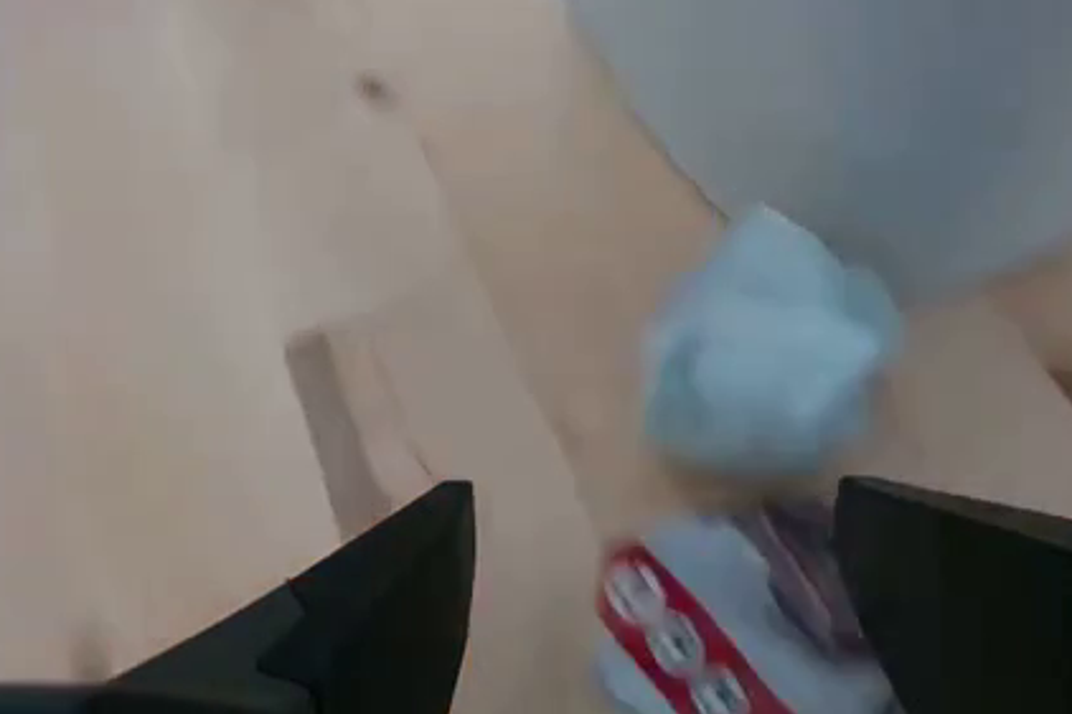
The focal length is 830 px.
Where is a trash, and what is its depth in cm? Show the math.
Location: (770, 359)
Edge pixels: (671, 300), (858, 428)
Span in pixels = sqrt((858 - 671)^2 + (428 - 300)^2) = 227 px
Real span: about 3.5 cm
Depth = focal length * real span / span in pixels = 830 * 3.5 / 227 = 12.8 cm
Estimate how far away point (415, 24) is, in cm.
20.8
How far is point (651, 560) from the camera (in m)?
0.134
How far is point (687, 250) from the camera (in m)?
0.171
